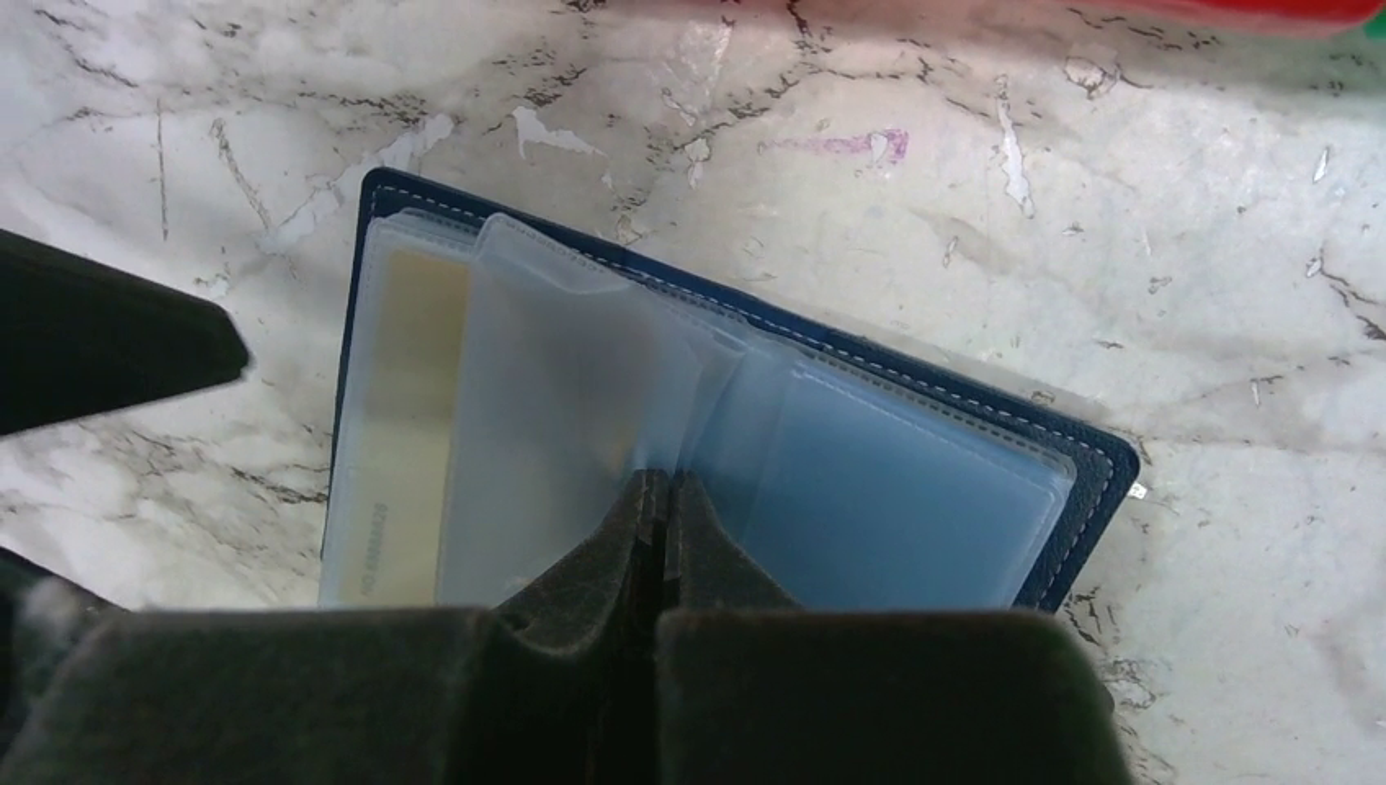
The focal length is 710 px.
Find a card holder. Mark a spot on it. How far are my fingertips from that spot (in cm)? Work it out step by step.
Where the fingertips would meet: at (672, 486), depth ≈ 14.9 cm
Card holder: at (911, 491), depth ≈ 13.4 cm
Forward = object depth - fingertip depth = 13.4 - 14.9 = -1.5 cm
Right of the fingertips ≈ 4.6 cm
Down from the fingertips ≈ -0.1 cm
Straight-line distance = √(forward² + right² + down²) = √((-1.5)² + 4.6² + (-0.1)²) = 4.8 cm
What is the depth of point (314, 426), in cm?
17.6
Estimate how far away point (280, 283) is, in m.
0.167
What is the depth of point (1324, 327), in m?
0.116
